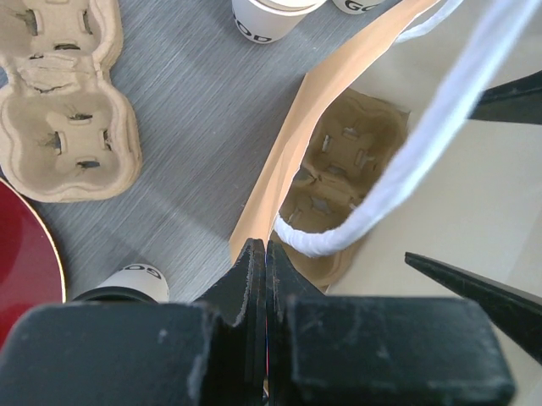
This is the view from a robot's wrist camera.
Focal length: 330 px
estimated 3D distance, the surface at (529, 299) to the surface at (116, 298) (cm) = 25.5
the surface at (86, 280) depth from viewpoint (cm) = 35.5
distance from the surface at (86, 280) to the surface at (201, 63) (cm) = 26.2
closer to camera (the surface at (24, 76) vs the surface at (201, 63)) = surface at (24, 76)
straight-line distance the surface at (24, 76) to the surface at (226, 189) (cm) = 20.1
the surface at (116, 298) distance from lens (cm) = 25.5
estimated depth of the surface at (529, 299) (cm) = 11.6
